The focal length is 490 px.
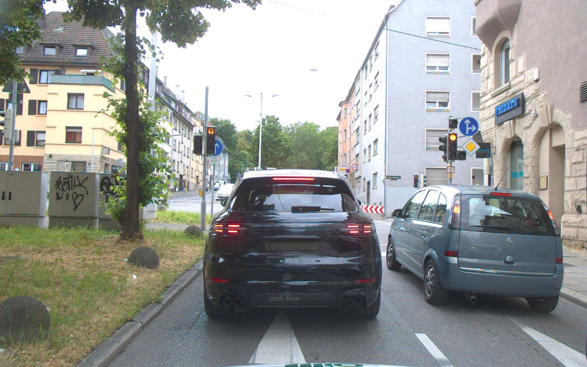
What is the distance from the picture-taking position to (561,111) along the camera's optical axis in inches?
505

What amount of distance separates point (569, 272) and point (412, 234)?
2.28 meters

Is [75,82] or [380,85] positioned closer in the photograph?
[380,85]

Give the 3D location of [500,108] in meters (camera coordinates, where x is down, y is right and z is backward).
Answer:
(-2.24, 6.63, -16.17)

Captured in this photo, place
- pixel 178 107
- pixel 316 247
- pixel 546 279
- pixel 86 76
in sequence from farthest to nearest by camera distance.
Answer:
pixel 178 107 > pixel 86 76 > pixel 546 279 > pixel 316 247

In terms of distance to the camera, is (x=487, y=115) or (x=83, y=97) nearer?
(x=487, y=115)

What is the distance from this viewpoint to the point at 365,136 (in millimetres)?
48394

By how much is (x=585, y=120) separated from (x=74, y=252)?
11.4 m

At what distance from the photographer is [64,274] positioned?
6456 millimetres

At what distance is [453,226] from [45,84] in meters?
52.7

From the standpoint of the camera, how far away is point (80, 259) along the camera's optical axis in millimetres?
7938

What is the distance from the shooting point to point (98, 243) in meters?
9.41

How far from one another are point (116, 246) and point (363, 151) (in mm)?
41155

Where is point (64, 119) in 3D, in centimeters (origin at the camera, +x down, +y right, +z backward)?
(-547, -2190, -4627)

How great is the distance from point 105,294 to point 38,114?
50352mm

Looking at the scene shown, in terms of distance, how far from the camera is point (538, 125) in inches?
550

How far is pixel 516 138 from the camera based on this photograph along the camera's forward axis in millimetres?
15792

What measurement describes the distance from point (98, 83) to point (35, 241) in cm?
4104

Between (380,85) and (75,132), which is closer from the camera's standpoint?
(380,85)

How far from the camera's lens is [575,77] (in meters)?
12.2

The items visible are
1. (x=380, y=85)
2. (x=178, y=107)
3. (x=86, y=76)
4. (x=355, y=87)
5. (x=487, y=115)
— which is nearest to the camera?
(x=487, y=115)

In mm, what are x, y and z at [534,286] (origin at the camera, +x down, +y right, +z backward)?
(1257, 2939, -6131)

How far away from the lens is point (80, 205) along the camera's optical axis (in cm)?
1226
